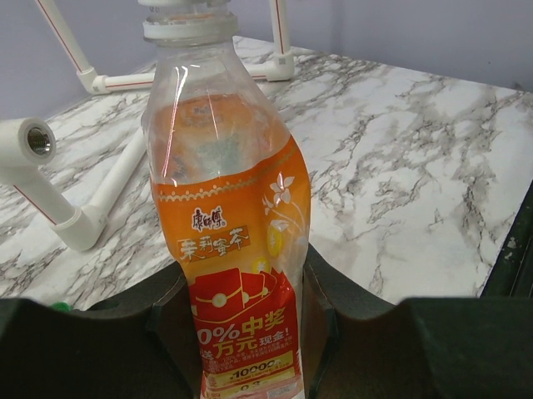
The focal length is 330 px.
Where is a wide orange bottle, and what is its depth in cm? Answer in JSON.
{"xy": [231, 191], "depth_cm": 10.0}
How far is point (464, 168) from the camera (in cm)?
37.7
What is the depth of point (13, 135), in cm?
24.3
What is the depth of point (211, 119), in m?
0.101
